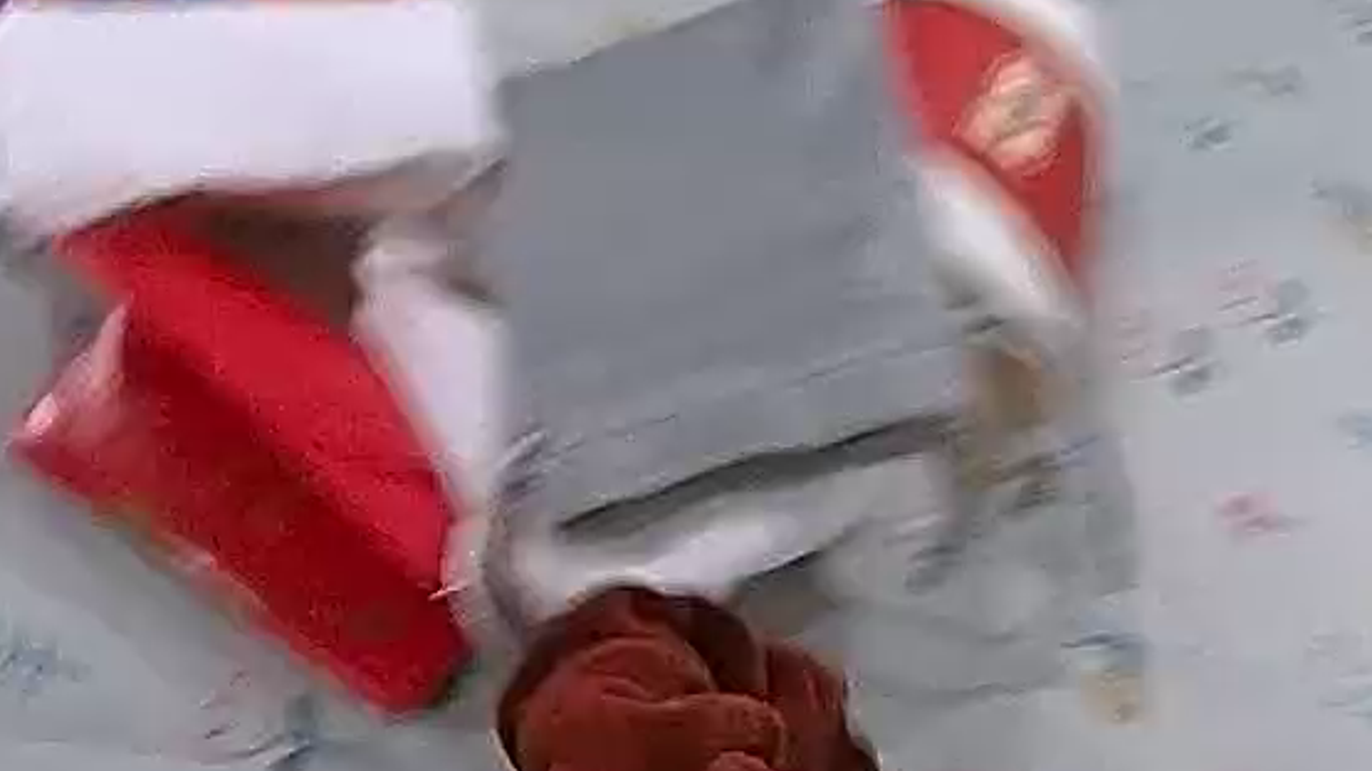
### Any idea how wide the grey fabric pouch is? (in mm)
69 millimeters.

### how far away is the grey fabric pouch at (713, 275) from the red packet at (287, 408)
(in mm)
70 millimeters.

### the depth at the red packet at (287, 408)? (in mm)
225 millimeters.

